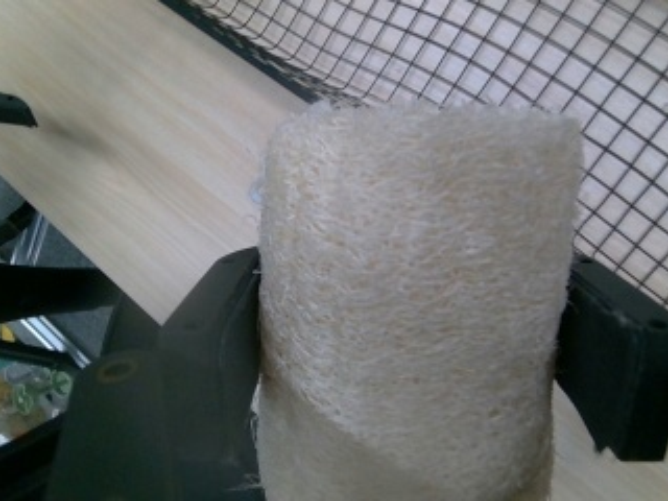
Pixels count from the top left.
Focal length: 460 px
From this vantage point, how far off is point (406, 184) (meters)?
Roughly 0.064 m
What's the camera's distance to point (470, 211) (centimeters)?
Roughly 6.4 cm
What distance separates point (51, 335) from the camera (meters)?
Roughly 1.369 m
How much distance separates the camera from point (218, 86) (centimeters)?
Roughly 29.1 cm
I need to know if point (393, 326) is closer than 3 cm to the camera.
Nope
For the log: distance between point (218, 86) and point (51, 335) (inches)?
Roughly 53.5 in
